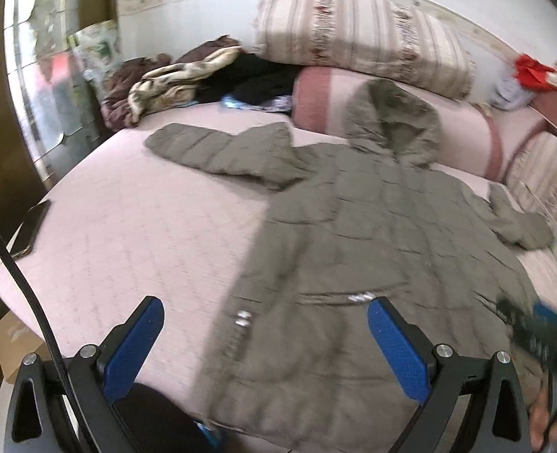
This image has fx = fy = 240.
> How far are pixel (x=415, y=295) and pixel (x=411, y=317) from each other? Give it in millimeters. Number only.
33
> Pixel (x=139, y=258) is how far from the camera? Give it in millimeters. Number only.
290
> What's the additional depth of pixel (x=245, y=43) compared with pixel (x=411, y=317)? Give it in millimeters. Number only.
491
